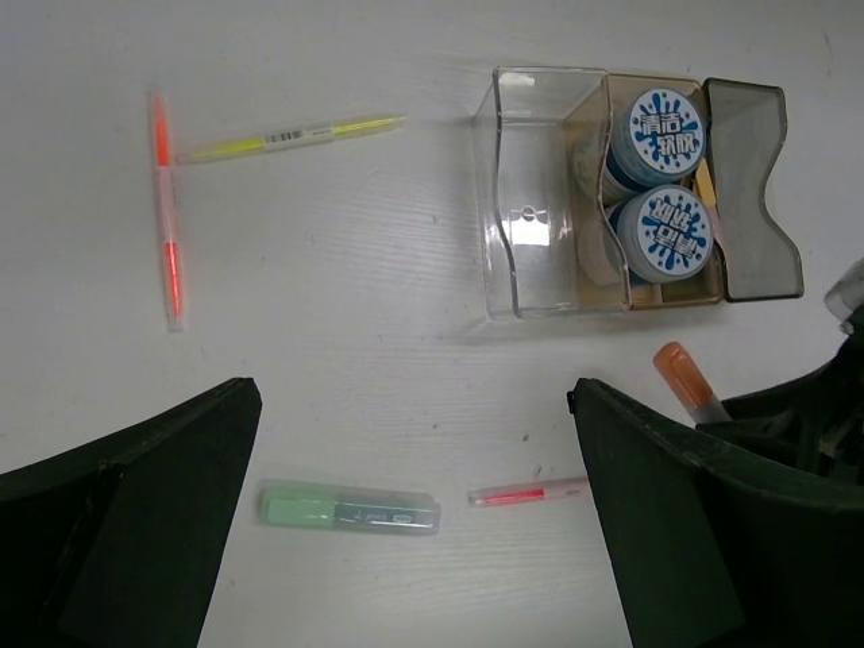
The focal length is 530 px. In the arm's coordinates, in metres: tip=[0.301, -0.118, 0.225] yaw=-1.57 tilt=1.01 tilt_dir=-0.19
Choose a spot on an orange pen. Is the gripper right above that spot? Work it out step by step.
Orange pen: at (166, 203)
Spot straight below the gripper: (340, 384)
Offset right in the picture: about -0.110 m
Offset up in the picture: about 0.114 m
Picture right, in the arm's axes = (cos(yaw), sin(yaw)) = (cos(-1.57), sin(-1.57)) = (0.001, -1.000)
Picture up, in the arm's axes = (-sin(yaw), cos(yaw)) = (1.000, 0.001)
Move = offset right * picture right + offset up * picture up = -0.110 * (0.001, -1.000) + 0.114 * (1.000, 0.001) = (0.114, 0.110) m
Target = tip + move = (0.301, -0.118) + (0.114, 0.110) = (0.415, -0.008) m
Distance to move = sqrt(0.114^2 + 0.110^2) = 0.158 m
Lined up (within 0.02 m)? 0.158 >= 0.02, so no
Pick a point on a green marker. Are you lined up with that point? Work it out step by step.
Green marker: at (289, 505)
Spot straight below the gripper: (340, 384)
Offset right in the picture: about -0.033 m
Offset up in the picture: about -0.078 m
Picture right, in the arm's axes = (cos(yaw), sin(yaw)) = (cos(-1.57), sin(-1.57)) = (0.001, -1.000)
Picture up, in the arm's axes = (-sin(yaw), cos(yaw)) = (1.000, 0.001)
Move = offset right * picture right + offset up * picture up = -0.033 * (0.001, -1.000) + (-0.078) * (1.000, 0.001) = (-0.078, 0.033) m
Target = tip + move = (0.301, -0.118) + (-0.078, 0.033) = (0.223, -0.085) m
Distance to move = sqrt((-0.078)^2 + 0.033^2) = 0.085 m
Lined up (within 0.02 m)? 0.085 >= 0.02, so no
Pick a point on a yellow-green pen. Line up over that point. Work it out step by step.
Yellow-green pen: at (319, 134)
Spot straight below the gripper: (340, 384)
Offset right in the picture: about -0.016 m
Offset up in the picture: about 0.170 m
Picture right, in the arm's axes = (cos(yaw), sin(yaw)) = (cos(-1.57), sin(-1.57)) = (0.001, -1.000)
Picture up, in the arm's axes = (-sin(yaw), cos(yaw)) = (1.000, 0.001)
Move = offset right * picture right + offset up * picture up = -0.016 * (0.001, -1.000) + 0.170 * (1.000, 0.001) = (0.170, 0.016) m
Target = tip + move = (0.301, -0.118) + (0.170, 0.016) = (0.471, -0.102) m
Distance to move = sqrt(0.170^2 + 0.016^2) = 0.171 m
Lined up before the move (within 0.02 m)? 0.171 >= 0.02, so no
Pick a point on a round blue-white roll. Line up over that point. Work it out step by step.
Round blue-white roll: at (658, 135)
Spot straight below the gripper: (340, 384)
Offset right in the picture: about 0.200 m
Offset up in the picture: about 0.161 m
Picture right, in the arm's axes = (cos(yaw), sin(yaw)) = (cos(-1.57), sin(-1.57)) = (0.001, -1.000)
Picture up, in the arm's axes = (-sin(yaw), cos(yaw)) = (1.000, 0.001)
Move = offset right * picture right + offset up * picture up = 0.200 * (0.001, -1.000) + 0.161 * (1.000, 0.001) = (0.161, -0.200) m
Target = tip + move = (0.301, -0.118) + (0.161, -0.200) = (0.462, -0.318) m
Distance to move = sqrt(0.161^2 + (-0.200)^2) = 0.257 m
Lined up before the move (within 0.02 m)? 0.257 >= 0.02, so no
